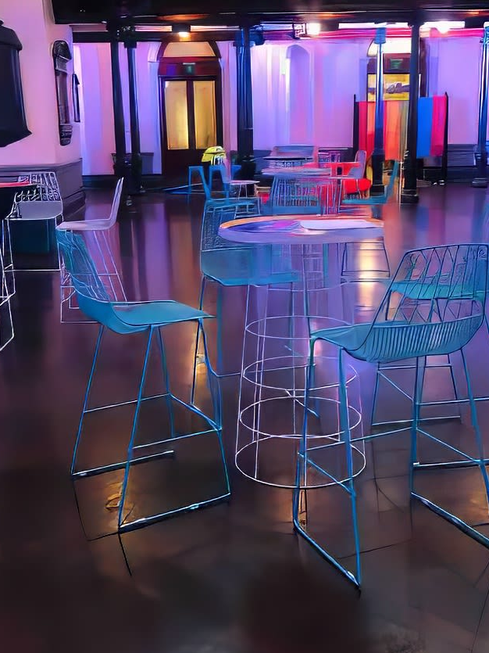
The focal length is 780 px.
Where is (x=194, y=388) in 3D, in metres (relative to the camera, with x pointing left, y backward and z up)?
(0.24, -3.70, -0.29)

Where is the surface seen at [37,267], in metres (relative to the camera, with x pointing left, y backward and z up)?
(2.01, -7.56, 0.57)

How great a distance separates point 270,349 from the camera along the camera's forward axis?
4651 millimetres

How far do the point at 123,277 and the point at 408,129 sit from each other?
22.6 ft

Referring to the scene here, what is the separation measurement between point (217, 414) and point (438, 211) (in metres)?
8.26

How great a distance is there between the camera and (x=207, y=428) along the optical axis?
3375mm

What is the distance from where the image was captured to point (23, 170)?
9722mm

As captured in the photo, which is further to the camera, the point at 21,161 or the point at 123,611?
the point at 21,161

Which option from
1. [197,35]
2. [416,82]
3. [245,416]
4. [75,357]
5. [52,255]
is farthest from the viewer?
[197,35]

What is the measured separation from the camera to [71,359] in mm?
4452

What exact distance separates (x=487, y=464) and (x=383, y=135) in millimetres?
12951

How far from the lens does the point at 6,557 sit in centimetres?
241

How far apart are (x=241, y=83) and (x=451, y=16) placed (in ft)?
11.8

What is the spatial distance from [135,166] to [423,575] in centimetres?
1241

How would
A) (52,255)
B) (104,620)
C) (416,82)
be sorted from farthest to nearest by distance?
(416,82), (52,255), (104,620)

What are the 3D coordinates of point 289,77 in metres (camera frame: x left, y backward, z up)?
(-0.95, -16.55, 5.27)

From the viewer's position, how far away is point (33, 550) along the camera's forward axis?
2450mm

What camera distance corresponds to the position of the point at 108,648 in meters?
1.97

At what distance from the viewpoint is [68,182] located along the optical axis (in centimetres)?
1125

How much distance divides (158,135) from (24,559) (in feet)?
50.1

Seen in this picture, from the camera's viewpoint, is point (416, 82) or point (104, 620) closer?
point (104, 620)

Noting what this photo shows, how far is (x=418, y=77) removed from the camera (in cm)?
1193

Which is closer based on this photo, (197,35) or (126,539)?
(126,539)
